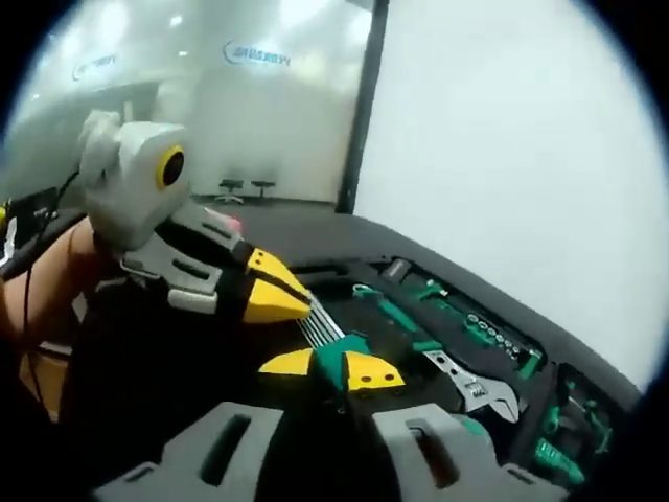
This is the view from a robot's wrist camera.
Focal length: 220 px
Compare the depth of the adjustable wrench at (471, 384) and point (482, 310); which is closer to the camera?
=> adjustable wrench at (471, 384)
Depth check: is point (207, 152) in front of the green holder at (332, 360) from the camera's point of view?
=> no
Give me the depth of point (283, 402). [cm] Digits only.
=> 6.1
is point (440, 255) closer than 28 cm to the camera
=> no
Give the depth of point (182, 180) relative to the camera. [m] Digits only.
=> 0.118
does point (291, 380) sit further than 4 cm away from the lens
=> yes
